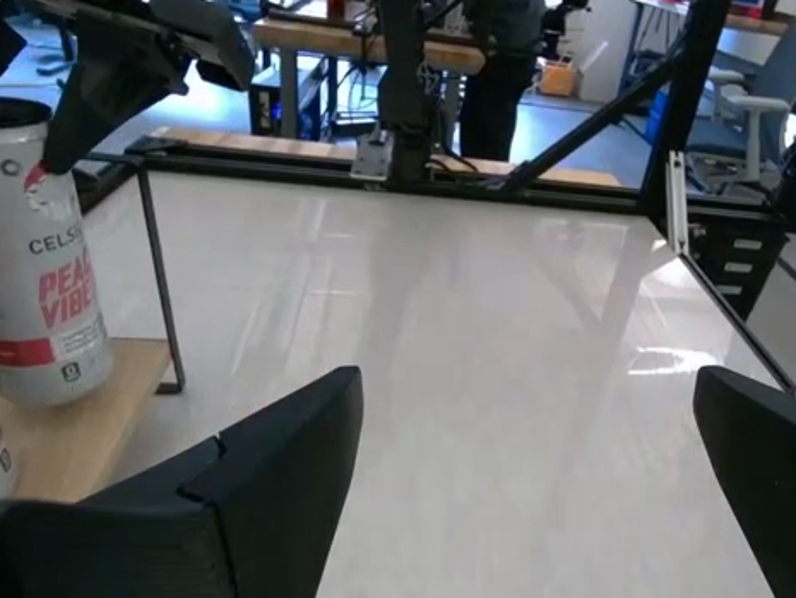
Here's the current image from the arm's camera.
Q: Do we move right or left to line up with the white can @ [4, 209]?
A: Left.
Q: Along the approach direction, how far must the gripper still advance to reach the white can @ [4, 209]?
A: Approximately 155 mm.
